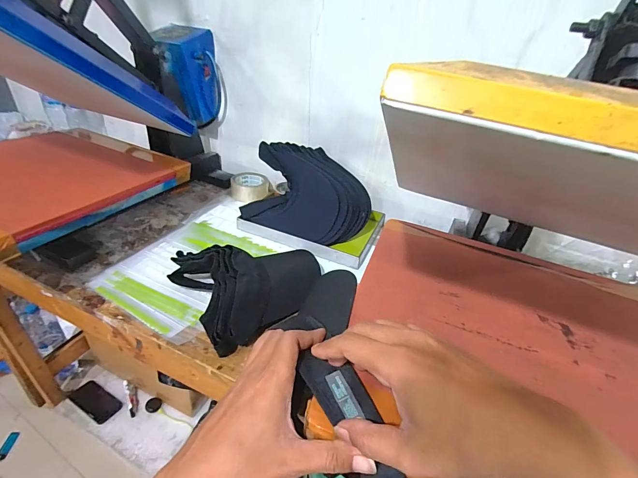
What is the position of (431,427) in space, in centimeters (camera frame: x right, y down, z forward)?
(7.2, 12.1, 21.0)

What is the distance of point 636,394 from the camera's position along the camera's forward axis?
0.327 m

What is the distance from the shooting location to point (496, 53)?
1.947ft

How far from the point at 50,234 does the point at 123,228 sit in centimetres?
23.7

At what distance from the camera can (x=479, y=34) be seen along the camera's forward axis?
0.589 m

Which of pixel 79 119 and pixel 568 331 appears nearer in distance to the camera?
pixel 568 331

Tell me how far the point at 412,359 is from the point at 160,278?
1.699ft

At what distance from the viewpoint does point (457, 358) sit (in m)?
0.233

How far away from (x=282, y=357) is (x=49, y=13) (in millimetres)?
641

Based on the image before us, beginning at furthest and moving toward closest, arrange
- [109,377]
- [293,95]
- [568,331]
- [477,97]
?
[109,377] → [293,95] → [568,331] → [477,97]

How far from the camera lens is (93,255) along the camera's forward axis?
2.072ft

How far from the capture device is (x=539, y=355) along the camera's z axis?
358mm

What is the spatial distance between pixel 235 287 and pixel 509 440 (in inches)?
15.40

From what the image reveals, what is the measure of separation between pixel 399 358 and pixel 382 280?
8.28 inches

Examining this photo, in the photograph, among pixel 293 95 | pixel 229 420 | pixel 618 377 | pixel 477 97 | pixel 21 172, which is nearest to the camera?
pixel 477 97

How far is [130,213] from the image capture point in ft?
2.534

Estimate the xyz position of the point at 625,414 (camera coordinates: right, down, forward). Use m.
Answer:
(0.290, 0.167, 0.312)

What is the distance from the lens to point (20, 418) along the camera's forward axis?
1.055 m

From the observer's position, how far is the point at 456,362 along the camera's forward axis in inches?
8.96

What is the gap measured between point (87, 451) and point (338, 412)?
3.568ft

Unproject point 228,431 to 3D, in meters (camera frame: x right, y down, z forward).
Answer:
(-0.070, 0.151, 0.257)

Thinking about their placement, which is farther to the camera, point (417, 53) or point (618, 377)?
point (417, 53)

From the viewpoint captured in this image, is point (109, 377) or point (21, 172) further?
point (109, 377)
